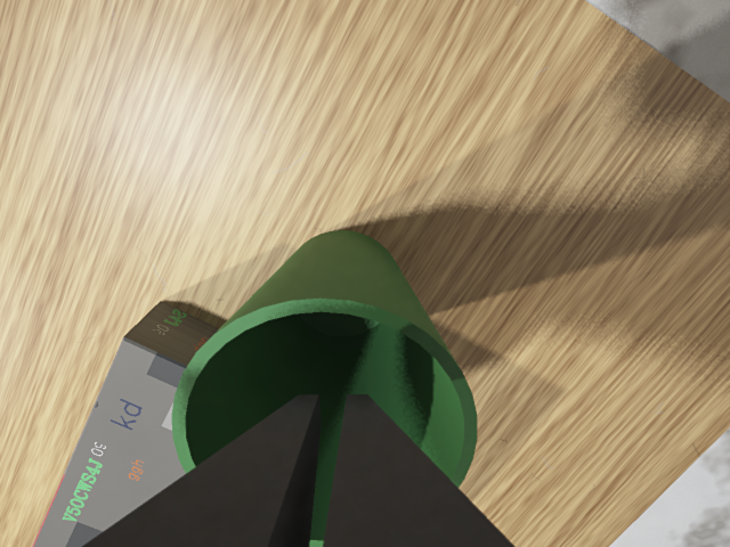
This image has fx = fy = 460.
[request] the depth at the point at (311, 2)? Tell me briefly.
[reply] Maybe 15.6 centimeters.
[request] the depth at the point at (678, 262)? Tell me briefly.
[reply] Maybe 18.8 centimeters.
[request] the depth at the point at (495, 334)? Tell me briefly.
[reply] Maybe 19.9 centimeters.
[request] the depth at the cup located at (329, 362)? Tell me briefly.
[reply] Maybe 17.9 centimeters.
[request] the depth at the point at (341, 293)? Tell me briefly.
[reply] Maybe 9.8 centimeters.
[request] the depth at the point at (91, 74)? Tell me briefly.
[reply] Maybe 16.4 centimeters.
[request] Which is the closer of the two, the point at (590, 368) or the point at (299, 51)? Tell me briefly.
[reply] It's the point at (299, 51).
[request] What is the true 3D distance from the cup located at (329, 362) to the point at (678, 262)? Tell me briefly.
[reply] Approximately 14.6 centimeters.
